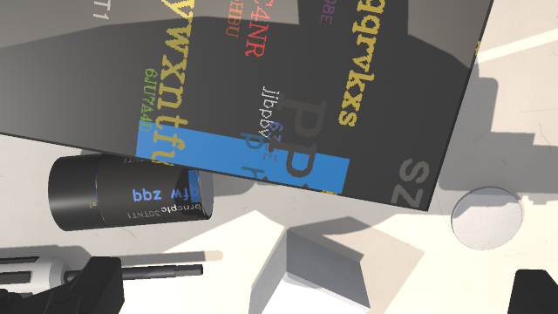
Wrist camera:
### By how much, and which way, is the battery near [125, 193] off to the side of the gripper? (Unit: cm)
6.0 cm to the left

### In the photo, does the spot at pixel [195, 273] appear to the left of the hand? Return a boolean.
true

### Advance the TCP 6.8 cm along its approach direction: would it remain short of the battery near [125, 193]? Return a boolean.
false

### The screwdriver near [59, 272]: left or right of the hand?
left

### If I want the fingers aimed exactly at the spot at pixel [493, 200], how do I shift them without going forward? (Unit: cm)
6.7 cm to the right, 0.0 cm up

